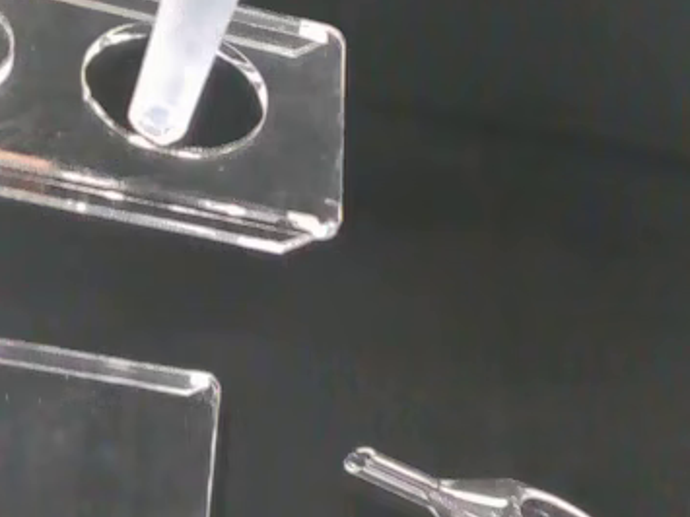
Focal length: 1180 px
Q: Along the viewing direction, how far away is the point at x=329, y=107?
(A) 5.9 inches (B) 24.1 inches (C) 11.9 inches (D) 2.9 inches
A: (C)
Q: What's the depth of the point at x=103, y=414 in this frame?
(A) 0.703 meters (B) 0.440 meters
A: (B)
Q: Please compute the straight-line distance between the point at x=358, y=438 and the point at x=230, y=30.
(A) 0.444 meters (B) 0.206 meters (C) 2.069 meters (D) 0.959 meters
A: (B)
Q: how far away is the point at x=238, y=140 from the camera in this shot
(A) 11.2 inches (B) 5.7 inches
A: (A)
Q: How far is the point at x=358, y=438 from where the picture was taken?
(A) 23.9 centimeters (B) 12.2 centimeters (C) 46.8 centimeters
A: (C)
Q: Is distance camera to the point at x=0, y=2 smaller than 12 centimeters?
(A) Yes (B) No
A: (B)
